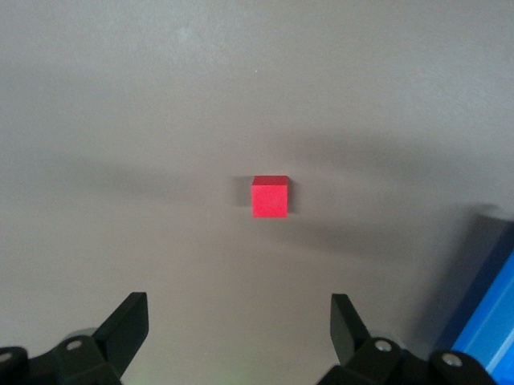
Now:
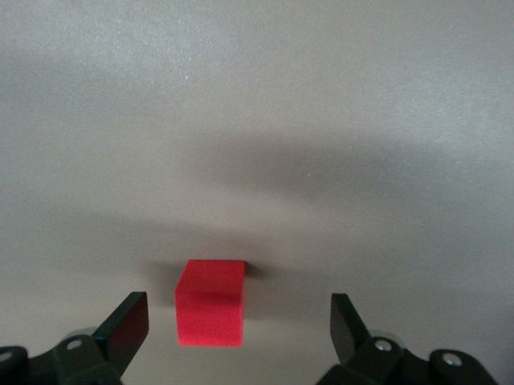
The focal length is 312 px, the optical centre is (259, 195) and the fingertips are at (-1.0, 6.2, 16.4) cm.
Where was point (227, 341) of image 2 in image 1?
[281, 216]
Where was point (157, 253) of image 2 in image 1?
[235, 171]
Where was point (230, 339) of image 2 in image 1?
[283, 215]
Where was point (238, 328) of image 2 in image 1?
[285, 207]
